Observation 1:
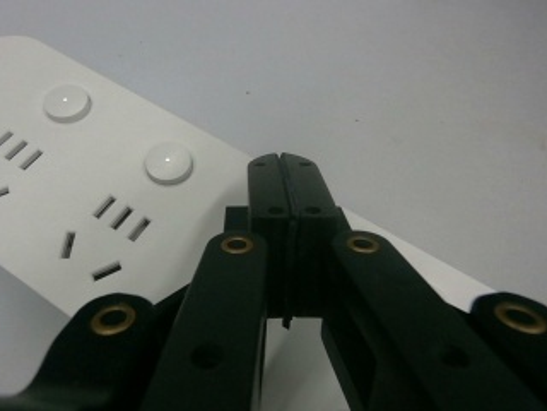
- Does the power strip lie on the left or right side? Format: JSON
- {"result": "left"}
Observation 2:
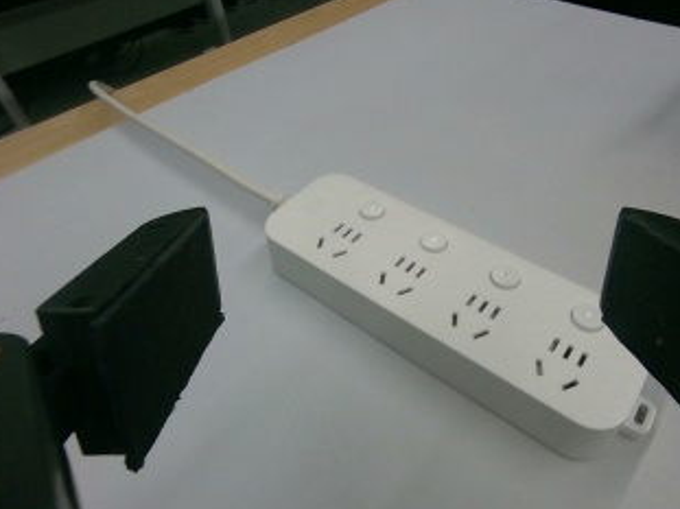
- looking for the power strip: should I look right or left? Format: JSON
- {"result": "right"}
